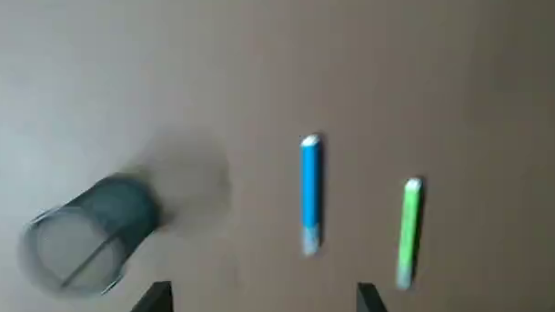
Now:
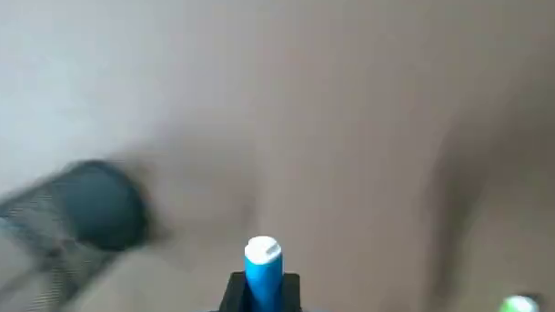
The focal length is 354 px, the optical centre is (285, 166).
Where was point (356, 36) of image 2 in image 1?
[231, 53]
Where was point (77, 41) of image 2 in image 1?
[44, 107]
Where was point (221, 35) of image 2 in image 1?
[145, 76]
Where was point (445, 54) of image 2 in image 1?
[288, 48]
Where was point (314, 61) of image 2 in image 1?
[210, 75]
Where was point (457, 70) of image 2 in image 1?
[299, 56]
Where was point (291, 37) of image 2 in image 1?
[191, 64]
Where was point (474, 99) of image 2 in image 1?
[316, 71]
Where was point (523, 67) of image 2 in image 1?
[337, 44]
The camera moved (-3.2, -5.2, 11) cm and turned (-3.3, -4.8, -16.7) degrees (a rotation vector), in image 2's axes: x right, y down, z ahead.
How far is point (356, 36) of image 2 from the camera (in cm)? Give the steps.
Match in image 1: (231, 53)
Lens distortion: small
Without the rotation = (231, 53) rotated by (3.3, 4.8, 16.7) degrees = (298, 24)
Parallax in x = 298 − 356 = -58 px
Pixels from centre = 298 − 285 = 13 px
Depth = (focal length × move right − pixels from centre × move ahead) / parallax = (354 × (-3.2) − 13 × 11) / (-58) = (-1132.8 − 143) / (-58) = -1275.8 / (-58) = 22.0 cm
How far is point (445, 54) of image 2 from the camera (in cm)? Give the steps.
Match in image 1: (288, 48)
Lens distortion: small
Without the rotation = (288, 48) rotated by (3.3, 4.8, 16.7) degrees = (356, 34)
Parallax in x = 356 − 445 = -89 px
Pixels from centre = 356 − 285 = 71 px
Depth = (focal length × move right − pixels from centre × move ahead) / parallax = (354 × (-3.2) − 71 × 11) / (-89) = (-1132.8 − 781) / (-89) = -1913.8 / (-89) = 21.5 cm
